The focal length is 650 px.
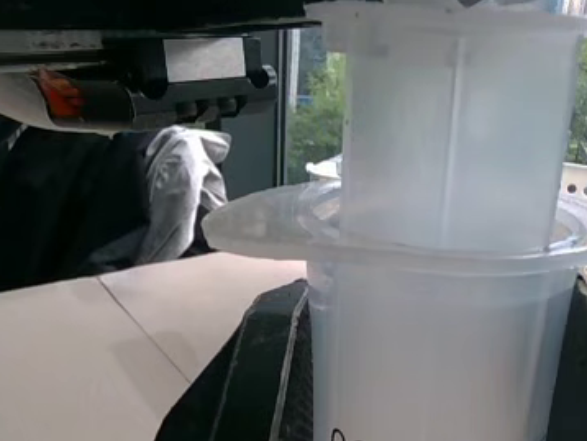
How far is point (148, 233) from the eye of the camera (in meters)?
0.93

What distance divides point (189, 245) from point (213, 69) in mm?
813

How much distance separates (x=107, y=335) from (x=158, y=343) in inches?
1.74

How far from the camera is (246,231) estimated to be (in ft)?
0.28

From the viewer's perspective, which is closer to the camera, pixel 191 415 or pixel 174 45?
pixel 191 415

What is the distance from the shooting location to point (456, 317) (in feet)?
0.24

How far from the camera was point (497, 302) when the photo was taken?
0.07 metres

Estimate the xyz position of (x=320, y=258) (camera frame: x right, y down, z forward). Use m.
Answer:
(0.003, 0.005, 0.081)

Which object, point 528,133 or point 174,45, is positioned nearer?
point 528,133

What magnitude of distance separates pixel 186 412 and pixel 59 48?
0.06 metres

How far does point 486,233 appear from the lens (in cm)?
7.4

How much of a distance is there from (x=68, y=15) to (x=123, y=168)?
2.968ft

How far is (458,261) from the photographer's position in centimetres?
7.3

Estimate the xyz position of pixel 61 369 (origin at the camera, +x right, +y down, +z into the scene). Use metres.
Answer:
(-0.162, 0.105, 0.463)

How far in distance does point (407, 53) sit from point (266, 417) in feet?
0.14

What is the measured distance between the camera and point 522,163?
0.236 ft

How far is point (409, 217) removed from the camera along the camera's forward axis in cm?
7.7

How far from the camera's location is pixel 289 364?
75 millimetres

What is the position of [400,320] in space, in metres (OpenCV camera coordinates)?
(0.013, 0.012, 0.077)

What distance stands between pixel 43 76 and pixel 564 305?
0.09 meters

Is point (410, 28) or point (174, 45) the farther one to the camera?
point (174, 45)
